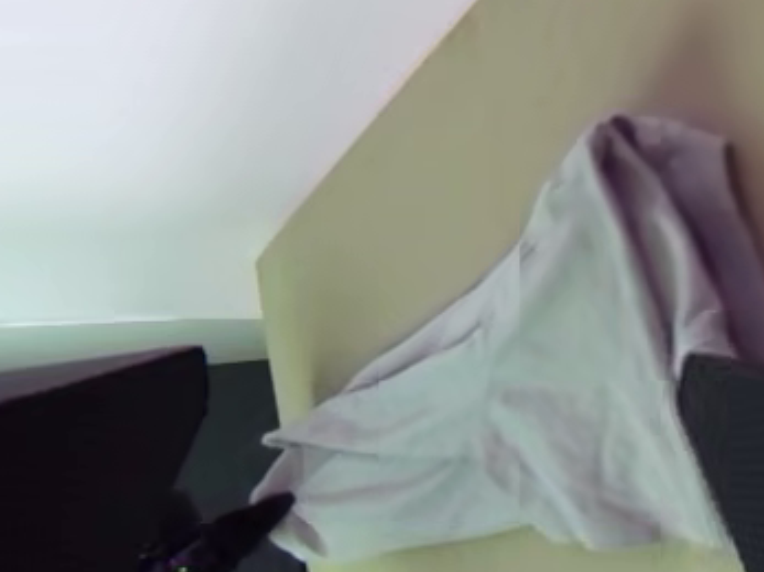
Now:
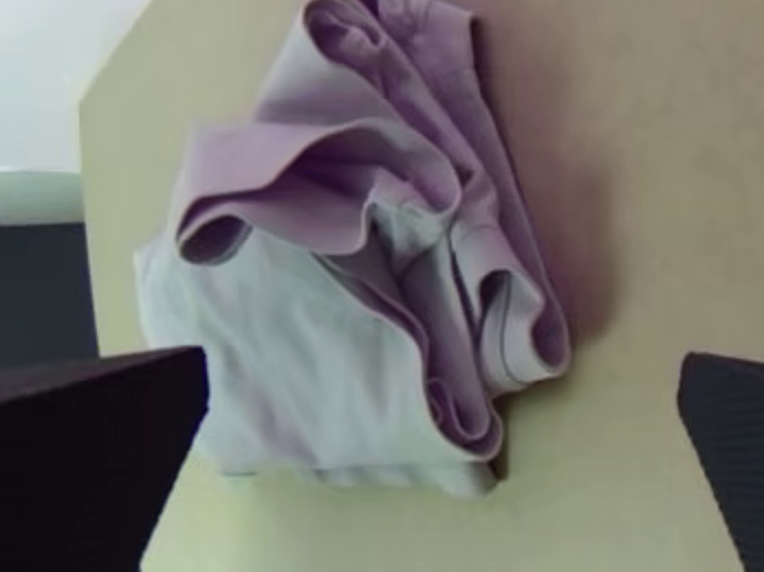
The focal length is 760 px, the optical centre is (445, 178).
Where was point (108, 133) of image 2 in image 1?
[289, 286]
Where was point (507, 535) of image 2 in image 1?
out of view
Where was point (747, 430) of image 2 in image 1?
on the gripper
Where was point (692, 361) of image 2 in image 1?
on the gripper
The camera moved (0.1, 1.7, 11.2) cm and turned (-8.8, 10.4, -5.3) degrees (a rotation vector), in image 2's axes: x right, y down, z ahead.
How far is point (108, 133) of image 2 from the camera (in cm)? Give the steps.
Match in image 1: (289, 286)
Lens distortion: too large to triangulate
Depth by eye ≈ 72.1 cm
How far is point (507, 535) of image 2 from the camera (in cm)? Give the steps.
Match in image 1: out of view, so can't triangulate
Depth by eye ≈ 27.7 cm
